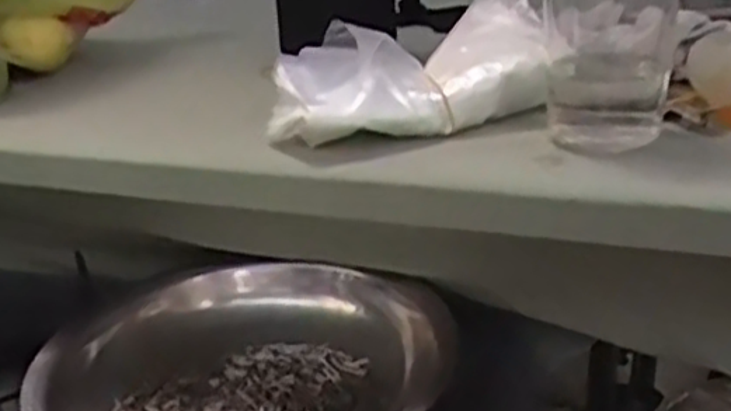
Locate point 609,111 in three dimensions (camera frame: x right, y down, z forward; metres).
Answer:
(0.138, -0.053, 0.499)

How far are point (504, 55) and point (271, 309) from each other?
25.2 centimetres

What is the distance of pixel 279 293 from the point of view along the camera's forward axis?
63.4 centimetres

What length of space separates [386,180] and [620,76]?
13.9 centimetres

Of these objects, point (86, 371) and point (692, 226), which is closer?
point (692, 226)

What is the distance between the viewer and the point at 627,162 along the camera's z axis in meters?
0.469

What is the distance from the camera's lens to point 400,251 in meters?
0.589

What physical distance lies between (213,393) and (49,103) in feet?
0.795

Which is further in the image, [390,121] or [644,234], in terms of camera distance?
[390,121]

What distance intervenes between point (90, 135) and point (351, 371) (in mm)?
233

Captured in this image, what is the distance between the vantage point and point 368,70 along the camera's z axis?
49.8 centimetres

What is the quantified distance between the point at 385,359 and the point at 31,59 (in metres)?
0.346

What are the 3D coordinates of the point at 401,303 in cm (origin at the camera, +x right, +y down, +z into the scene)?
(2.5, 6.8, 61.3)

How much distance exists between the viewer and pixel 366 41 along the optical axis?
1.656 ft

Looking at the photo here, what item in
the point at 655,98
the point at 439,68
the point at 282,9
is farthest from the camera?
the point at 282,9

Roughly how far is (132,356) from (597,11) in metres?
0.379

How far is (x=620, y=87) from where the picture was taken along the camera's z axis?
18.92 inches

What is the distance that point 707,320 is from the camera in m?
0.561

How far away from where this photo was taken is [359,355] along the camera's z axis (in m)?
0.619

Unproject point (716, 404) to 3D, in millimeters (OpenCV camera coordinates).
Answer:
(257, 146, 649)

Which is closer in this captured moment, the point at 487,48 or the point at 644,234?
the point at 644,234

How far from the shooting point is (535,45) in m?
0.502

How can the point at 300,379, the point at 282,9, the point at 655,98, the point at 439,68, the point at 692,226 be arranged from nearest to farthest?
the point at 692,226
the point at 655,98
the point at 439,68
the point at 300,379
the point at 282,9
